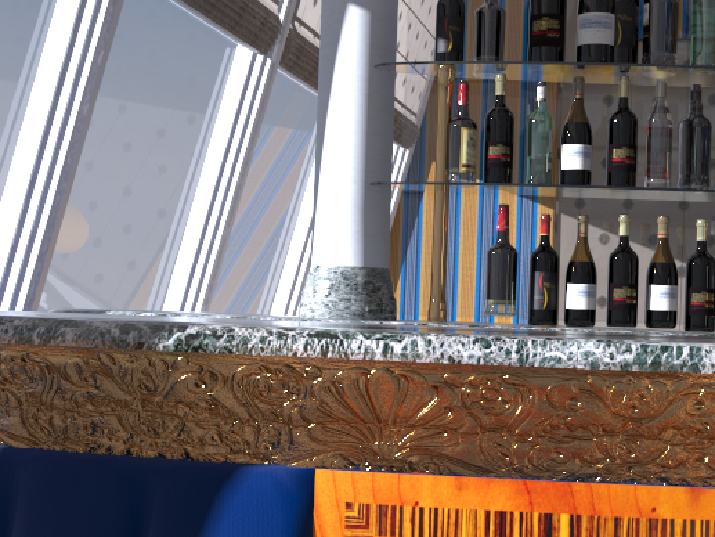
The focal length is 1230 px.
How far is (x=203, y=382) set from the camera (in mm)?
1428

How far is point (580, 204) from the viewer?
109 inches

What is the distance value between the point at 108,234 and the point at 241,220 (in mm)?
3298

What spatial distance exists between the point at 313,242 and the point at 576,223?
0.60 meters

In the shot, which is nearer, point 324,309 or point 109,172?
point 324,309

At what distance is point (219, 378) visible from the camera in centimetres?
142

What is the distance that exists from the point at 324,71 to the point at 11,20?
954 inches

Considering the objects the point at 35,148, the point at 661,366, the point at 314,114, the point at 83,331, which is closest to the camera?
the point at 661,366

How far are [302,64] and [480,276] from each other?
10.1 ft

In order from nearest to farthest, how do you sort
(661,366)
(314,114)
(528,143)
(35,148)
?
(661,366) → (528,143) → (35,148) → (314,114)

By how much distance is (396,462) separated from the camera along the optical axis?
1.44 metres

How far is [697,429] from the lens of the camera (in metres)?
1.37

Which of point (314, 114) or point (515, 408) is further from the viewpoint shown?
point (314, 114)

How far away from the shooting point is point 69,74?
385cm

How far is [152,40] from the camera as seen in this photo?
2727 cm

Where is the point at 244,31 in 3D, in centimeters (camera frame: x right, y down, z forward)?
(-45, -95, 491)

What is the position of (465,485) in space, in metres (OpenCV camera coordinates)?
(0.13, 0.25, 1.42)

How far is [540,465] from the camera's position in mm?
1412

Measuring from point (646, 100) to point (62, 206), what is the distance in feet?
6.45

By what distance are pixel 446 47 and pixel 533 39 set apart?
194 millimetres

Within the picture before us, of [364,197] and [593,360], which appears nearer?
[593,360]

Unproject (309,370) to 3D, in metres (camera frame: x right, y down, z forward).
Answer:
(-0.05, 0.12, 1.39)

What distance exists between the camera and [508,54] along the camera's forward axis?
278 centimetres
